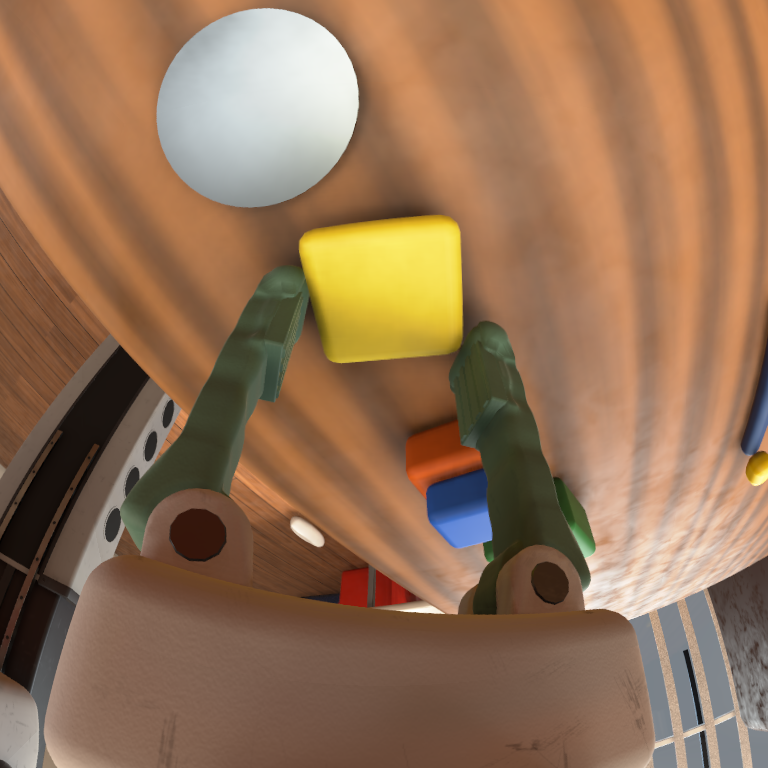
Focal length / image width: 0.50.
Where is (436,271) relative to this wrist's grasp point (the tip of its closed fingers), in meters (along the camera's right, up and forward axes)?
(0.016, 0.015, -0.023)

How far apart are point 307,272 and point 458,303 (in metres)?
0.049

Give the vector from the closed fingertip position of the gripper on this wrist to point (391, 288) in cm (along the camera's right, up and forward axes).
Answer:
(0.2, 1.0, -1.9)

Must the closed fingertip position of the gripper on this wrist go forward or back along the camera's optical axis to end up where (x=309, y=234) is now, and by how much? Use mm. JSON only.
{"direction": "back", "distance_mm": 26}

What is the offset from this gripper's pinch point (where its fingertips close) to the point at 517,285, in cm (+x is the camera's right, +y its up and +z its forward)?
(5.1, 1.9, 0.4)

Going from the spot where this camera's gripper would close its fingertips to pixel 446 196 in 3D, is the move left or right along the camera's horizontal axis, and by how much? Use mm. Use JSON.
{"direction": "right", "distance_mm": 21}

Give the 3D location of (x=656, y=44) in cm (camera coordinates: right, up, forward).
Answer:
(9.4, 11.7, 7.0)

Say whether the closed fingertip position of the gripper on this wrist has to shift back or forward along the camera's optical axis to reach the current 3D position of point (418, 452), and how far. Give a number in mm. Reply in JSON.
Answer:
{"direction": "forward", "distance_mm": 42}

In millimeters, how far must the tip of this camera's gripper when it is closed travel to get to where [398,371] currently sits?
35

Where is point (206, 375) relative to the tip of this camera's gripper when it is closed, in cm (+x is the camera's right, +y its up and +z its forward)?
(-8.5, -1.5, 3.6)

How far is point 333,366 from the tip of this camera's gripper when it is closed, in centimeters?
4.0

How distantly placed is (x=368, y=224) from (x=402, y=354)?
46 mm

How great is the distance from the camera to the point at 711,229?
4.41 inches

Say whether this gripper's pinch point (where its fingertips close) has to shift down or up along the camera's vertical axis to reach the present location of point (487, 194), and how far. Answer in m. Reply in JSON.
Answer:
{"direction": "up", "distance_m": 0.045}

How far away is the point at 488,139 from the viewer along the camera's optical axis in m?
0.104

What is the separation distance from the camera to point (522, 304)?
0.470 ft

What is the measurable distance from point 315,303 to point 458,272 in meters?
0.046

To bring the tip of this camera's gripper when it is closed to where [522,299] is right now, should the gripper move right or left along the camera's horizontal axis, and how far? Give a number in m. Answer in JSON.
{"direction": "right", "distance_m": 0.054}

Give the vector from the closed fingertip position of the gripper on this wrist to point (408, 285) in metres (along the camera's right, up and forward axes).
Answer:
(0.007, 0.011, -0.020)

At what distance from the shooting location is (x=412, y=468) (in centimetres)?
17.2
